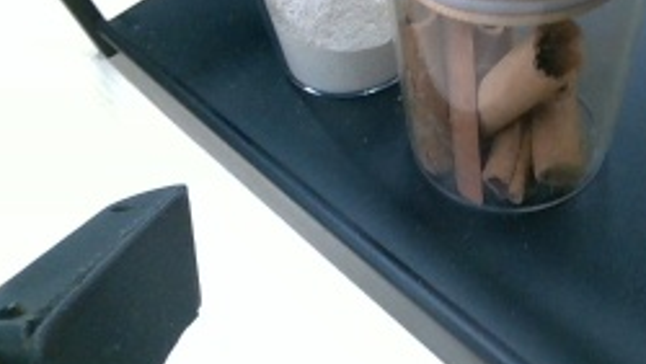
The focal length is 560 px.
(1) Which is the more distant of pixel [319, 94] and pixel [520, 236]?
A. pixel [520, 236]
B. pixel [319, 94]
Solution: B
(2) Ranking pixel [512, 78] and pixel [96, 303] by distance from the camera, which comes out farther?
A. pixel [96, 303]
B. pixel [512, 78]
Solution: B
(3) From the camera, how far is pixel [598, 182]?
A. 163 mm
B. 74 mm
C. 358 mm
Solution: A
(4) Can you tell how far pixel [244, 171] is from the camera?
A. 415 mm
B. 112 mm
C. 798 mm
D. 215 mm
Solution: D
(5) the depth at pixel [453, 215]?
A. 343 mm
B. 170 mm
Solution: B
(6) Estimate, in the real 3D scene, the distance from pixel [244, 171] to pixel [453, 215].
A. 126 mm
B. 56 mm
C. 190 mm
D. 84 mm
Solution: D
